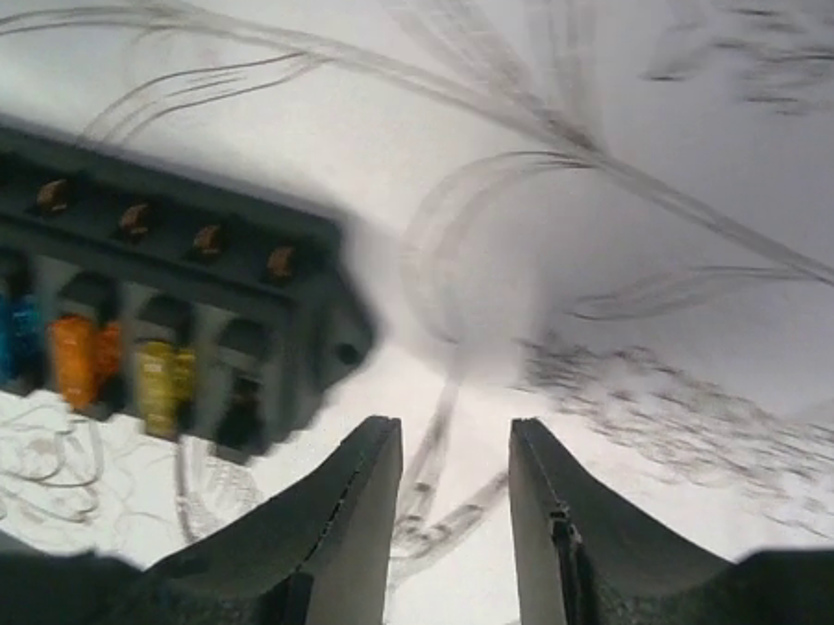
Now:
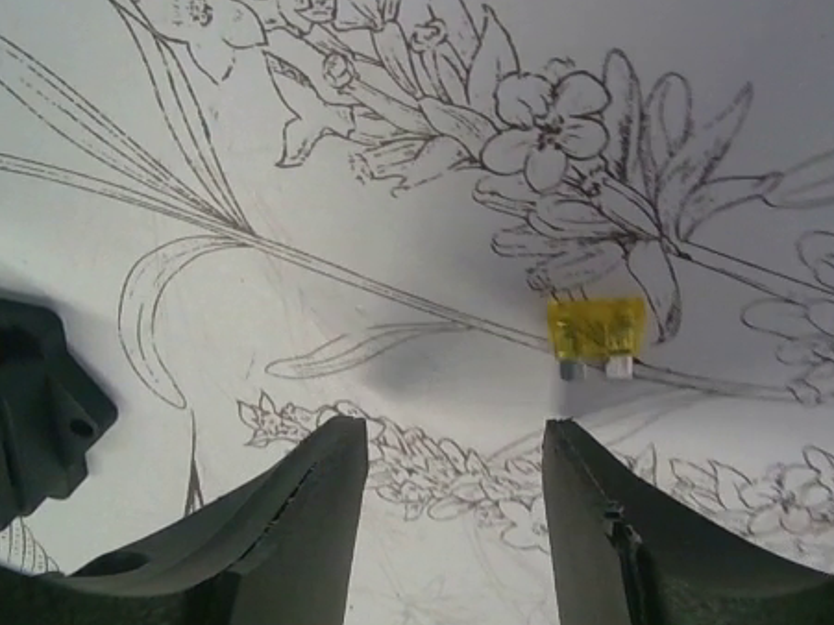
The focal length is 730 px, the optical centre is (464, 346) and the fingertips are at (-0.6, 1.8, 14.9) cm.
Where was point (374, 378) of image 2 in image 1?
[682, 325]
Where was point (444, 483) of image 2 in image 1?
[723, 446]
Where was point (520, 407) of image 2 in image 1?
out of view
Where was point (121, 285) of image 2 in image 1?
[424, 201]
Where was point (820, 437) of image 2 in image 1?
out of view
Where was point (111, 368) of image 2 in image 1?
[386, 292]
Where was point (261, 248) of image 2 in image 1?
[604, 170]
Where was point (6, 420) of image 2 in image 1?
[290, 336]
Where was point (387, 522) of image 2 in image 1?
[644, 484]
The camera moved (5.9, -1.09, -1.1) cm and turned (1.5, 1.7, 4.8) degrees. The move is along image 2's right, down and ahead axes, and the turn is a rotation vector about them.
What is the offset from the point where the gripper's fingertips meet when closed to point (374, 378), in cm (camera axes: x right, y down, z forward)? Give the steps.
Same point in image 1: (682, 325)
Lens distortion: small
Without the rotation = (682, 325) rotated by (-1.5, -1.7, -4.8) degrees = (657, 327)
Disparity in x = 657 − 374 = 283 px
Pixels from centre = 657 − 464 = 193 px
Depth = (focal length × move right − pixels from centre × move ahead) ÷ disparity = (730 × 5.9 − 193 × (-1.1)) ÷ 283 = (4307 − (-212.3)) ÷ 283 = 4519.3 ÷ 283 = 16.0 cm
Right of the camera = (x − centre x) × depth ÷ focal length = (374 − 464) × 16.0 ÷ 730 = -2.0 cm
Down from the camera = (y − centre y) × depth ÷ focal length = (378 − 346) × 16.0 ÷ 730 = 0.7 cm
Offset = (right, down, depth) − fingertips = (-2.0, 0.7, 16.0) − (-0.6, 1.8, 14.9) = (-1.4, -1.1, 1.1) cm
Would closing now pinch that exact spot? no
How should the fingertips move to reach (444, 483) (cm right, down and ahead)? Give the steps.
Same point in image 1: (723, 446)
Lens distortion: small
Without the rotation = (723, 446) rotated by (-1.5, -1.7, -4.8) degrees = (708, 443)
Disparity in x = 708 − 444 = 264 px
Pixels from centre = 708 − 464 = 244 px
Depth = (focal length × move right − pixels from centre × move ahead) ÷ disparity = (730 × 5.9 − 244 × (-1.1)) ÷ 264 = (4307 − (-268.4)) ÷ 264 = 4575.4 ÷ 264 = 17.3 cm
Right of the camera = (x − centre x) × depth ÷ focal length = (444 − 464) × 17.3 ÷ 730 = -0.5 cm
Down from the camera = (y − centre y) × depth ÷ focal length = (483 − 346) × 17.3 ÷ 730 = 3.2 cm
Offset = (right, down, depth) − fingertips = (-0.5, 3.2, 17.3) − (-0.6, 1.8, 14.9) = (0.1, 1.4, 2.4) cm
Would closing now pinch that exact spot? no
